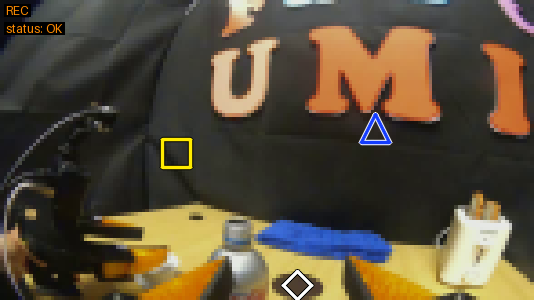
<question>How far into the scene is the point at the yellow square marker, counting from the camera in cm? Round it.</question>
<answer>about 78 centimeters</answer>
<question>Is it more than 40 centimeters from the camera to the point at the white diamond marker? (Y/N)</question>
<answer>N</answer>
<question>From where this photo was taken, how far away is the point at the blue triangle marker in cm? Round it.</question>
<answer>about 46 centimeters</answer>
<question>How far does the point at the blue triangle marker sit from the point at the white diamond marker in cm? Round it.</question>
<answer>about 41 centimeters</answer>
